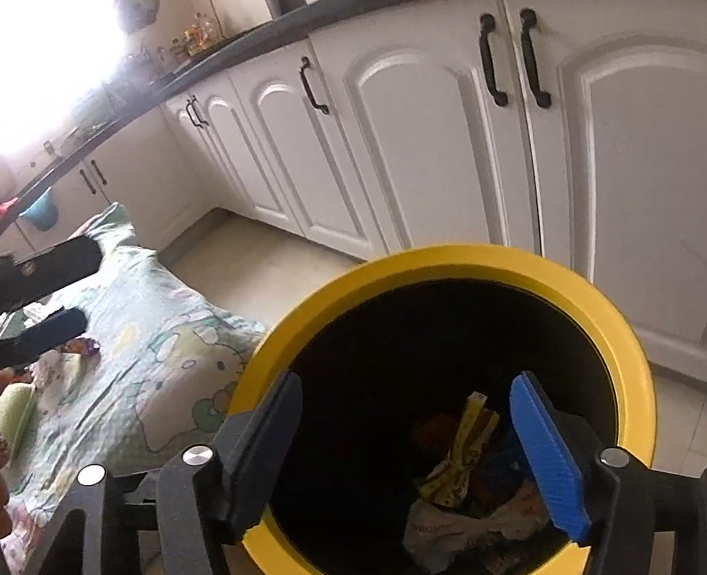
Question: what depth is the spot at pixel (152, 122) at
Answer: about 148.6 cm

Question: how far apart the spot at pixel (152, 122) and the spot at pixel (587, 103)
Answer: about 172.1 cm

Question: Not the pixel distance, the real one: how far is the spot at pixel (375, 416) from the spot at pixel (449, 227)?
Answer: about 44.4 cm

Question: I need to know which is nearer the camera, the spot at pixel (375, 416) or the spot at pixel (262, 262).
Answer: the spot at pixel (375, 416)

